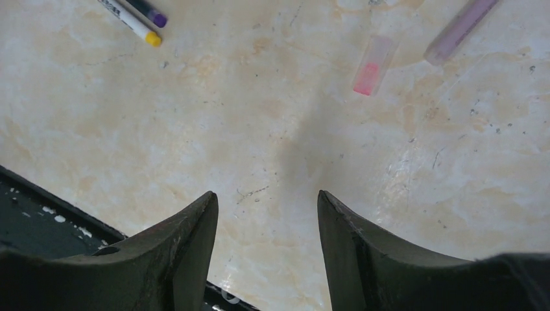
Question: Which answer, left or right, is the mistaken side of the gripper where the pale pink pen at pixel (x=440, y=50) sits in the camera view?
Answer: left

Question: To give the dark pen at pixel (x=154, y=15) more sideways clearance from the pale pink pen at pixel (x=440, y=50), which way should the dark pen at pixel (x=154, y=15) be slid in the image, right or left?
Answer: left

